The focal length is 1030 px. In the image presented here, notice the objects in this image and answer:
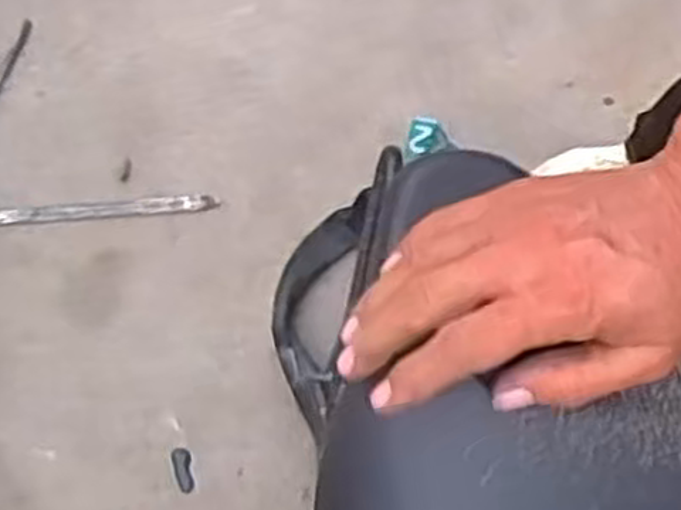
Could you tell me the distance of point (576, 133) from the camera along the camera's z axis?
53.04 inches

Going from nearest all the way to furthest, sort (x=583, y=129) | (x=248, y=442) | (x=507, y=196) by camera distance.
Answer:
(x=507, y=196) < (x=248, y=442) < (x=583, y=129)

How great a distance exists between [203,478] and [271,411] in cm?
10.8

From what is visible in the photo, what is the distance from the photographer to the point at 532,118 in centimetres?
134.3

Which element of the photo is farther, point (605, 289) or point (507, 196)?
point (507, 196)

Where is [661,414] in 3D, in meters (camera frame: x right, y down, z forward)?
(0.128, 0.064, 0.413)

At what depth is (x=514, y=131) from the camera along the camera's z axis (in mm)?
1341

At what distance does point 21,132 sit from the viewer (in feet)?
4.106

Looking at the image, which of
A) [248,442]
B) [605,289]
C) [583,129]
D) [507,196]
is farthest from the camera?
[583,129]

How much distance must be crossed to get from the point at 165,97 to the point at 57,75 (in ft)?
0.440

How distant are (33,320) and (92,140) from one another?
0.230m

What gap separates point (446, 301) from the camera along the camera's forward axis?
39.9 cm

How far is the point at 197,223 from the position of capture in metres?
1.252

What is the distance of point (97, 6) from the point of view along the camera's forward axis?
1310 mm

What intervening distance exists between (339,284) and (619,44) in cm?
50.0

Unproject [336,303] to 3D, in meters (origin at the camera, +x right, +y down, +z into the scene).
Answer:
(-0.004, 0.057, 1.212)

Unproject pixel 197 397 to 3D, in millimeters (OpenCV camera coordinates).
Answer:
(-166, 166, 1200)

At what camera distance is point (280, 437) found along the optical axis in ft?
3.911

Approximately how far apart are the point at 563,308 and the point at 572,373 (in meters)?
0.028

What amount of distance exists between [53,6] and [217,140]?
273 mm

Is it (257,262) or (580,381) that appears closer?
(580,381)

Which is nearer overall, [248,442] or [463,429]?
[463,429]

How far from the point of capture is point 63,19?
1.295 metres
